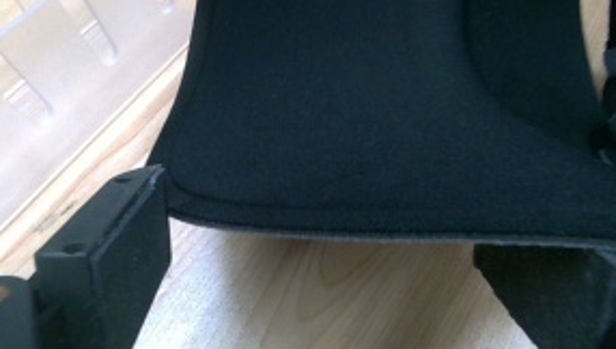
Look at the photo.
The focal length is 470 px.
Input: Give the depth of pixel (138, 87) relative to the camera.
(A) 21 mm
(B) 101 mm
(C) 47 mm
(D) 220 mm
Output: (D)
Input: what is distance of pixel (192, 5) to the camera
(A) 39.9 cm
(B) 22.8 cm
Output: (B)
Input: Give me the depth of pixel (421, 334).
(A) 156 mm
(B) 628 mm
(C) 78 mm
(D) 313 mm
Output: (A)
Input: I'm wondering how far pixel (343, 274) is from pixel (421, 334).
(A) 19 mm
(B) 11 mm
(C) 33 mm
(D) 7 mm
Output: (C)
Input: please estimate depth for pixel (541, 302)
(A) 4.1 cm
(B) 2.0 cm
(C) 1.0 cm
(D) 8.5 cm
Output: (D)
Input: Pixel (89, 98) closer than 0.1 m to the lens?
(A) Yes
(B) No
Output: (B)
